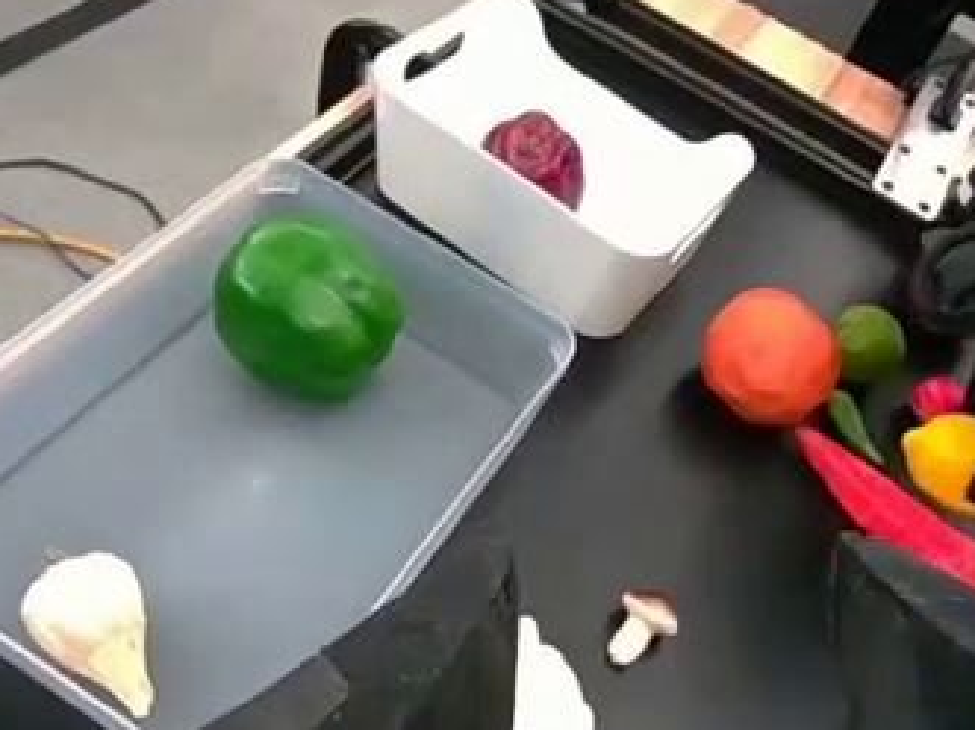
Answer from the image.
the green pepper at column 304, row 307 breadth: 80 millimeters
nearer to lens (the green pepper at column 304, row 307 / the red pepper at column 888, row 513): the green pepper
